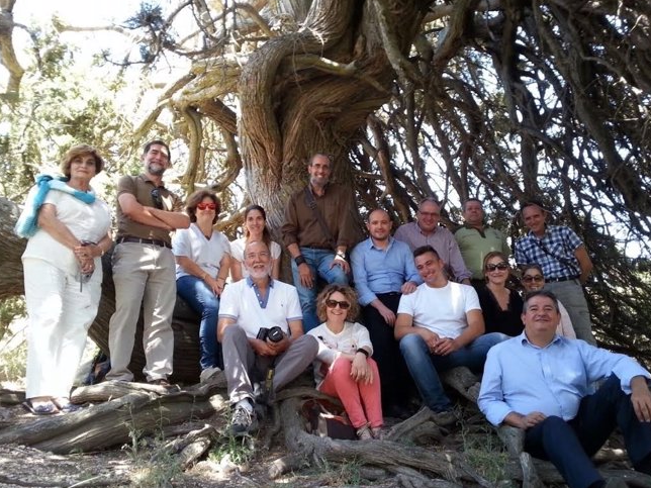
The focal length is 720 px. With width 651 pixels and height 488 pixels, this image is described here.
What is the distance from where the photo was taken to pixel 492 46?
22.8ft

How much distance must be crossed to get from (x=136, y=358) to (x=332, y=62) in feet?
9.42

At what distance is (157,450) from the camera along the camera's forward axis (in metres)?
3.90

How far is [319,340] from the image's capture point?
15.5 ft

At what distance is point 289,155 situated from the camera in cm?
638

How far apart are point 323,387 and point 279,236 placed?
73.7 inches

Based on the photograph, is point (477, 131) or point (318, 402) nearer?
point (318, 402)

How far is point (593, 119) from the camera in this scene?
5.79 m

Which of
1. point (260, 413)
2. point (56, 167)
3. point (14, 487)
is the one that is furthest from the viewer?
point (56, 167)

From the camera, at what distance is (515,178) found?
287 inches

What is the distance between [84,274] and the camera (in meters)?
4.52

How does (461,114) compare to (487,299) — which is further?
(461,114)

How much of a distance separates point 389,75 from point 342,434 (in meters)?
3.48

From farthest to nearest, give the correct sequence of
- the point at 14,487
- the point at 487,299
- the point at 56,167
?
the point at 56,167 > the point at 487,299 > the point at 14,487

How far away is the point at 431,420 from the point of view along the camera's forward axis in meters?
4.49

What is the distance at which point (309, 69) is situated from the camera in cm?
622

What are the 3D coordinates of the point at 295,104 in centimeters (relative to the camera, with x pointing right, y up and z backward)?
(-26, 124, -636)

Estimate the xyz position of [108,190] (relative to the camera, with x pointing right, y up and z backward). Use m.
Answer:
(-2.38, 0.59, -7.86)

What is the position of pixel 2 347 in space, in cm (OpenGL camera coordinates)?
(-402, -128, -893)

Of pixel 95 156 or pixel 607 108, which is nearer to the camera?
pixel 95 156

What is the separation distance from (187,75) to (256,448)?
176 inches

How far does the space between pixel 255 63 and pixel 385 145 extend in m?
2.43

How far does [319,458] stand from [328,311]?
110 cm
